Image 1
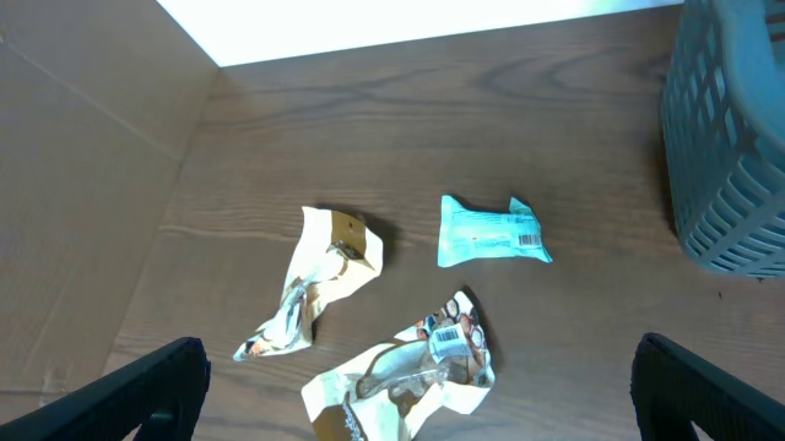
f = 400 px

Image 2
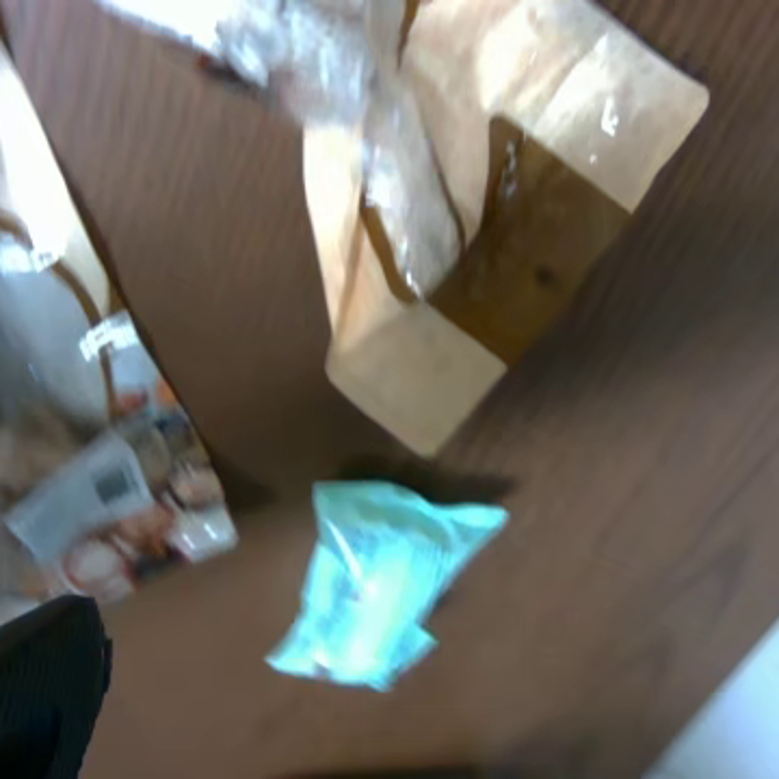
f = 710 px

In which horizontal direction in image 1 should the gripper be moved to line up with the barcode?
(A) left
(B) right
B

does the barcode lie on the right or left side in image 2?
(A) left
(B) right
A

